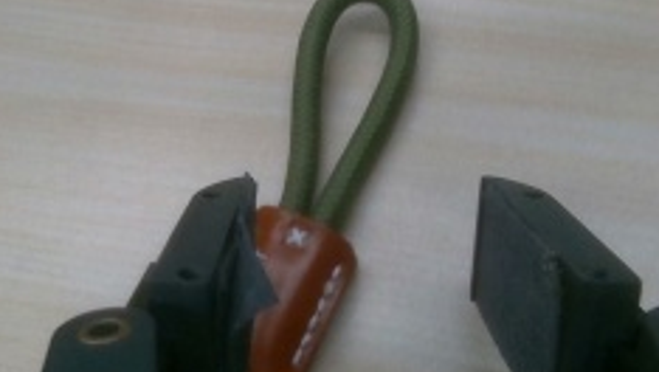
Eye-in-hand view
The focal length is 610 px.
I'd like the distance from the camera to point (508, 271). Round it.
0.09 m
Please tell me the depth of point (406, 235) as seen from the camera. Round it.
0.14 m
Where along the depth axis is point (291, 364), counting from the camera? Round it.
0.13 m
